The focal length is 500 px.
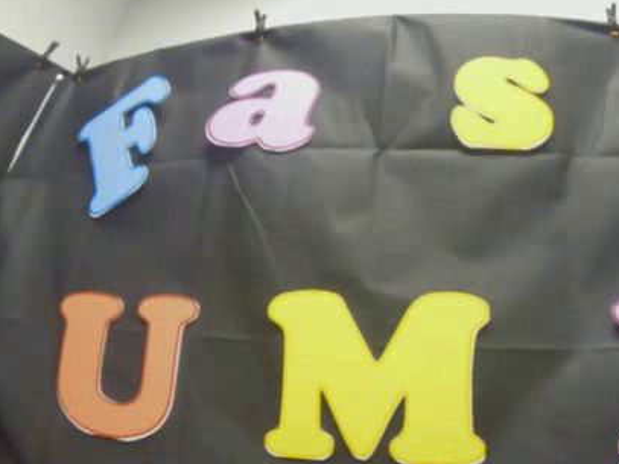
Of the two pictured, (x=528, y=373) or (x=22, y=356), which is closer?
(x=528, y=373)

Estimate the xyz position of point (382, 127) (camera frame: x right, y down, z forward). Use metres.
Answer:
(0.128, -0.229, 0.924)

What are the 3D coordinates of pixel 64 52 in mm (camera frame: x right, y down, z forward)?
(-625, -559, 1076)

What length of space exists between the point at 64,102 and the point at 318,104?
25.25 inches

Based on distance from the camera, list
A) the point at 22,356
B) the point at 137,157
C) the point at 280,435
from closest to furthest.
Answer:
1. the point at 280,435
2. the point at 22,356
3. the point at 137,157

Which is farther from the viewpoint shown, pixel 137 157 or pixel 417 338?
pixel 137 157

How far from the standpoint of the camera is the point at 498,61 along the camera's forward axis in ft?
3.055

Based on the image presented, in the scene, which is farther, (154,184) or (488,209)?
(154,184)

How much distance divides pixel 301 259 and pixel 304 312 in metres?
0.104

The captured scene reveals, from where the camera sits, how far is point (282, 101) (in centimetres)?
103.2

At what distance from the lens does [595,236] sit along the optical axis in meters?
0.712

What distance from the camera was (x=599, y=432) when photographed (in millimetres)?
569

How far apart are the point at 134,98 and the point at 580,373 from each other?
3.611ft

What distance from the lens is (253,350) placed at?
78.7cm

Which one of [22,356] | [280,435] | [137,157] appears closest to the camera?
[280,435]

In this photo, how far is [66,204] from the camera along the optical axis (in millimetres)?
1008

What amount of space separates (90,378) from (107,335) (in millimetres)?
96

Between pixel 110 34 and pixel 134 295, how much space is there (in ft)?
2.765

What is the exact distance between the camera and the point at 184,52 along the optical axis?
112.0 centimetres

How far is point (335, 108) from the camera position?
981 millimetres

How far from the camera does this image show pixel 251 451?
71.3 centimetres

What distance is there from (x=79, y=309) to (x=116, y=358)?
140 millimetres

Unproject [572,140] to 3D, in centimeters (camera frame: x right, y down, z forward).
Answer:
(45.4, -21.5, 80.8)
